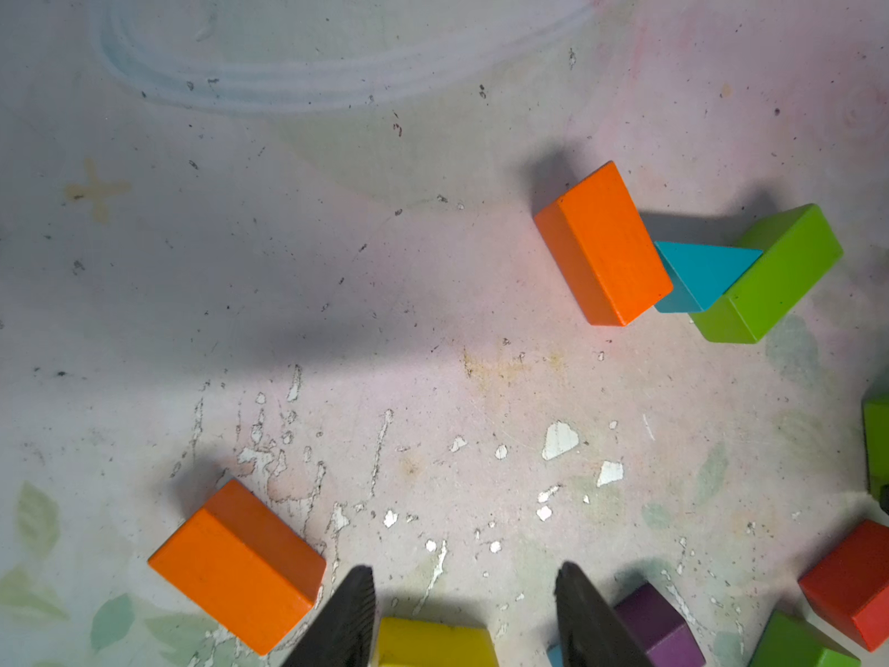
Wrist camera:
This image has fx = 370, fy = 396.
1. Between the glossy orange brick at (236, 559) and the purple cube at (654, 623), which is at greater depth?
the purple cube
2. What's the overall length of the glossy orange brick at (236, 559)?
2.3 inches
